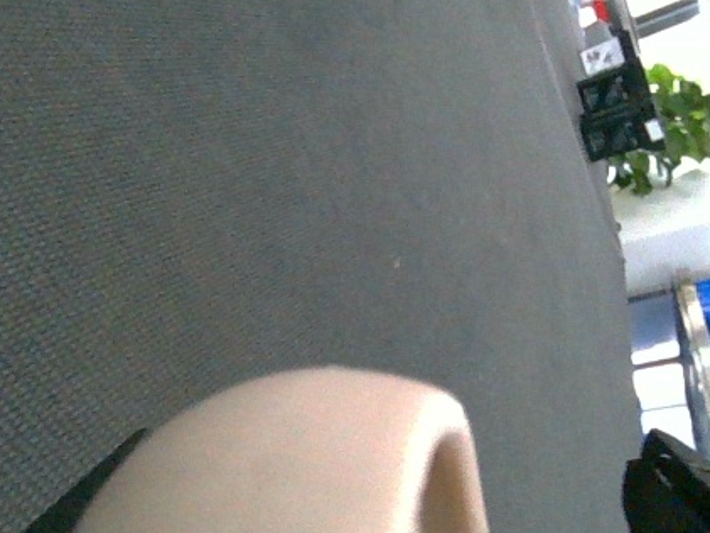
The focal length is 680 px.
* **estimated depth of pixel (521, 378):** 44.1 centimeters
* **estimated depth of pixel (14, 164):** 12.8 centimeters
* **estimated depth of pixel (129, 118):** 16.0 centimeters
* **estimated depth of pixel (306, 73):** 26.0 centimeters
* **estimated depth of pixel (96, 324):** 13.6 centimeters
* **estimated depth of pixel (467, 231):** 41.1 centimeters
